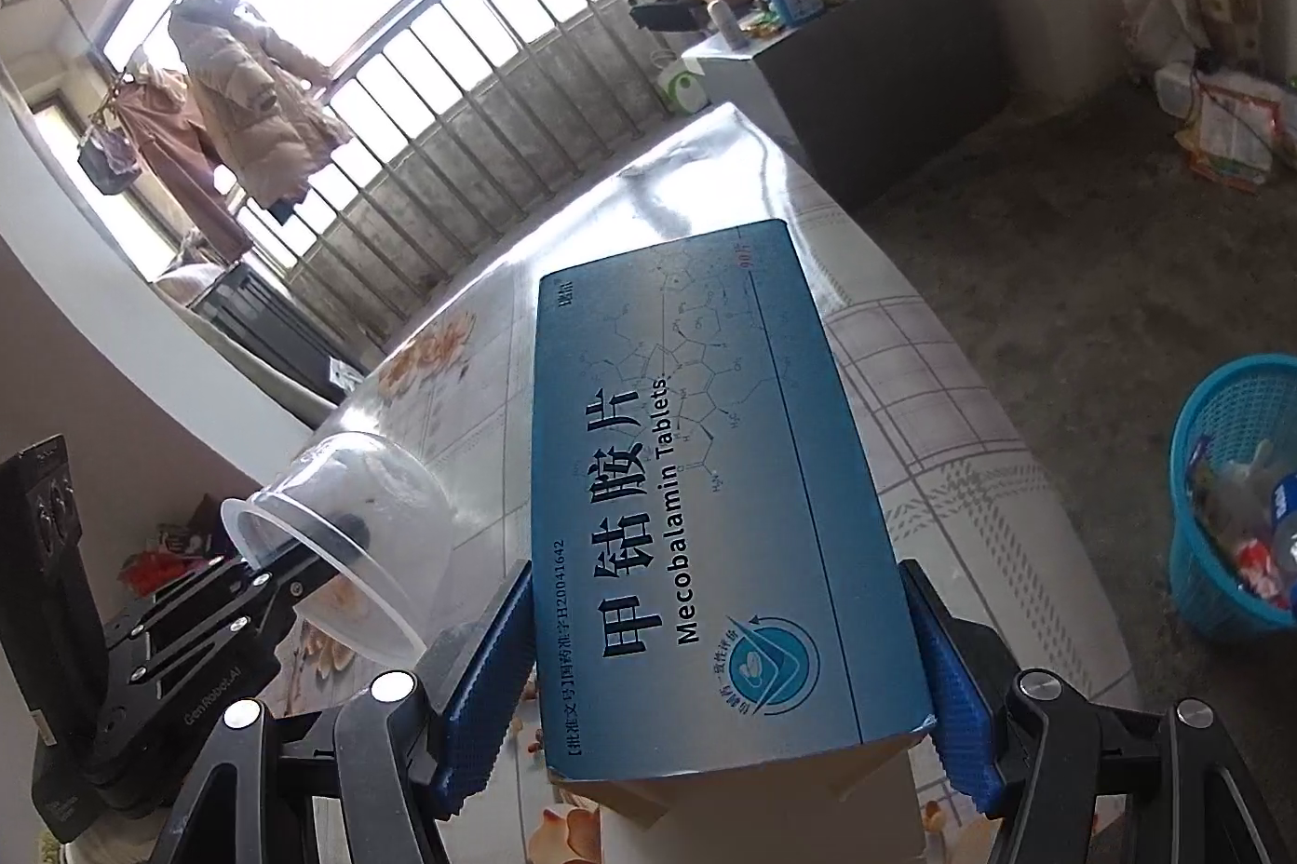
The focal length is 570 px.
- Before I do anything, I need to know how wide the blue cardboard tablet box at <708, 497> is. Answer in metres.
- About 0.066 m.
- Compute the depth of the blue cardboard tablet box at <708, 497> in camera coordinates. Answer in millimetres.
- About 103 mm.
